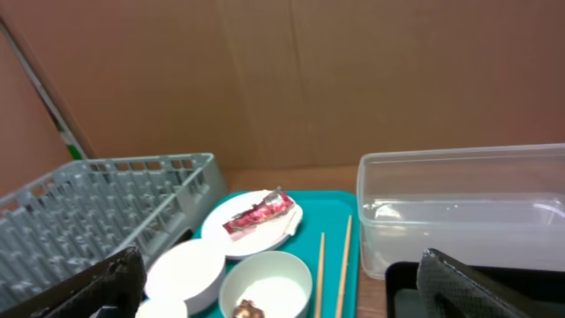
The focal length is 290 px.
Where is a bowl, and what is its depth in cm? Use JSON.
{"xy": [269, 279], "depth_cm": 41.5}
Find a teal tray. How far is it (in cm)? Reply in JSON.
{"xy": [328, 206], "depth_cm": 56.7}
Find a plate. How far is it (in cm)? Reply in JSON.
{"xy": [259, 241], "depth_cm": 50.9}
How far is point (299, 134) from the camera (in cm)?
68.5
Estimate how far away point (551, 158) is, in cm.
43.6
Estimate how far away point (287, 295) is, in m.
0.400
